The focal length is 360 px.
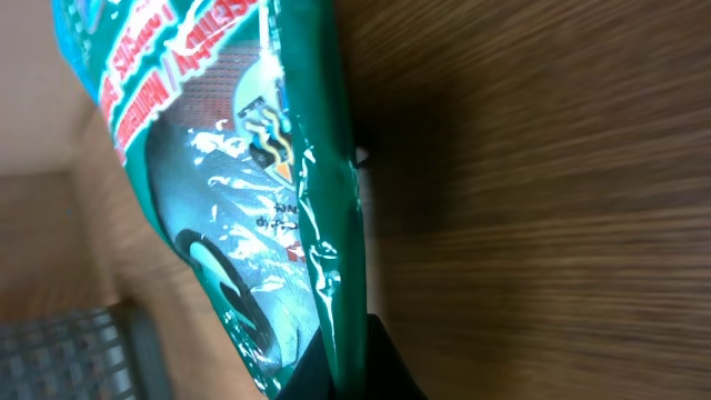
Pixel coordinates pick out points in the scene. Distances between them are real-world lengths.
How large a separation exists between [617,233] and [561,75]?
5.0 cm

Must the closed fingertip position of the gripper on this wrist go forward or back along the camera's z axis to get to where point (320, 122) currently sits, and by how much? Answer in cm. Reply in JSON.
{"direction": "back", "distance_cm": 2.9}

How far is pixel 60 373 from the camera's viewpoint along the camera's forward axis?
1.325ft

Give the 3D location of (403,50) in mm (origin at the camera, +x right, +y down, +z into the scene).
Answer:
(21, -59, 143)

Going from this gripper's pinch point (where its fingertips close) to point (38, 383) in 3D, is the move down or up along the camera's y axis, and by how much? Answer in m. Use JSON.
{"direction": "down", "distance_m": 0.166}

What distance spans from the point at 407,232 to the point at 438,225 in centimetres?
1.6

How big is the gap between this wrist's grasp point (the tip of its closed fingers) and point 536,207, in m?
0.073

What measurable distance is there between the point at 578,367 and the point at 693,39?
10.0cm

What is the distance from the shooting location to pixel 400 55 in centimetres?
14.5

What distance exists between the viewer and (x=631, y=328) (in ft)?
0.351

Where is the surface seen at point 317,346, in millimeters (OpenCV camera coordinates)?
(-7, 30, 73)

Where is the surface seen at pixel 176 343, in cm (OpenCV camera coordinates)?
(-20.6, 17.0, 41.8)

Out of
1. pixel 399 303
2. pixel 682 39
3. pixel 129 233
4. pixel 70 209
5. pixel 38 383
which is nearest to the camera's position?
pixel 682 39

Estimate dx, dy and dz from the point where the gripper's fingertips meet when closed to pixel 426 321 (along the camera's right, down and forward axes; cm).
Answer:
(3.3, 2.0, 6.5)

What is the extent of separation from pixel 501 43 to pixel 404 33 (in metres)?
0.039

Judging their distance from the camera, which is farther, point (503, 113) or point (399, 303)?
point (399, 303)

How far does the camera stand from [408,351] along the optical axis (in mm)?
170

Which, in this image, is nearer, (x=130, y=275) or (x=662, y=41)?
(x=662, y=41)

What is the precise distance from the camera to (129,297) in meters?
0.540

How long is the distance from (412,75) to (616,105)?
70 millimetres

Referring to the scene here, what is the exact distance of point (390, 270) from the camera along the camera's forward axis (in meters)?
0.169

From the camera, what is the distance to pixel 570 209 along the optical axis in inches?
4.43

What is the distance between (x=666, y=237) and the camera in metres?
0.098

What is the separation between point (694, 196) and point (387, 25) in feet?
0.379

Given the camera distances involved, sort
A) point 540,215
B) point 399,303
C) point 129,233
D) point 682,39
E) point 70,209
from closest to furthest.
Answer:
point 682,39 → point 540,215 → point 399,303 → point 129,233 → point 70,209

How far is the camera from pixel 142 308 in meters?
0.494

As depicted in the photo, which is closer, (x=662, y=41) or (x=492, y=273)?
(x=662, y=41)
